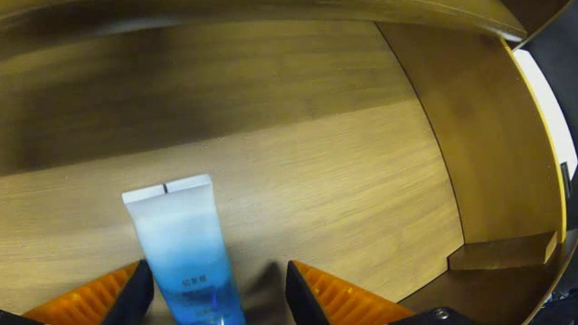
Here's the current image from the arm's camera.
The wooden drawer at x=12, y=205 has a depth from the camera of 11.3 centimetres.
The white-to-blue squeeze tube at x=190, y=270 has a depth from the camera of 11.7 centimetres.
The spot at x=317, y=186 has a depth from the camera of 18.1 centimetres.
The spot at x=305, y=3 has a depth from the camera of 7.0 centimetres.
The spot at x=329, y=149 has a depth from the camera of 19.0 centimetres.
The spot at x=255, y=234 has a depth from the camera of 16.1 centimetres.
